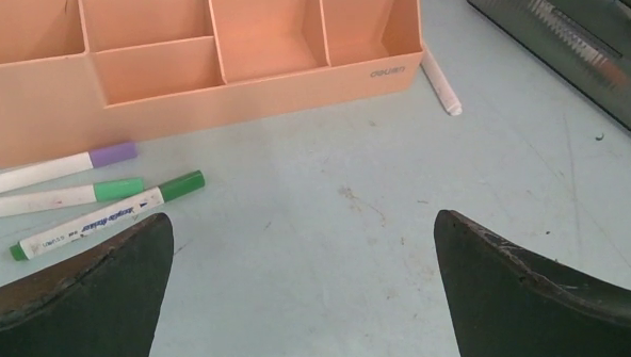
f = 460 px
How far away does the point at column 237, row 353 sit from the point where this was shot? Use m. The depth is 0.264 m.
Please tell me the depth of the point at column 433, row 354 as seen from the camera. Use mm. Somewhere near 280 mm.
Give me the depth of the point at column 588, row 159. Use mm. Around 385 mm.
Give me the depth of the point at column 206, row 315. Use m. 0.272 m, roughly.
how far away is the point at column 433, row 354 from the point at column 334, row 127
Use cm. approx 17.9 cm
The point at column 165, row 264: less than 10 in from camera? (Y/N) Y
